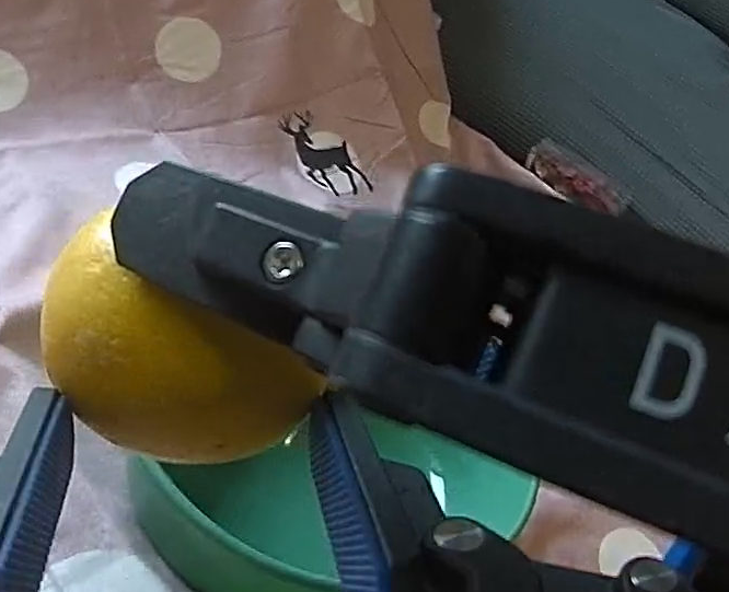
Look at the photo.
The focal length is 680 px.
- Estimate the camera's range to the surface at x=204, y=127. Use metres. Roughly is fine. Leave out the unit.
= 0.60
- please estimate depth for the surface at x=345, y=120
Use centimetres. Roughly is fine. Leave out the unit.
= 67
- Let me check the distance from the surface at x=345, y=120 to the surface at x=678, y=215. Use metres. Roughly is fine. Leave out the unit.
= 0.39
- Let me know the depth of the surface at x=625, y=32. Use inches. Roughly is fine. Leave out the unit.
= 31
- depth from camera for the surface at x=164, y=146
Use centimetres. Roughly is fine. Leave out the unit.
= 56
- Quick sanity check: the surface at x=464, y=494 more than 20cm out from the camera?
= Yes.
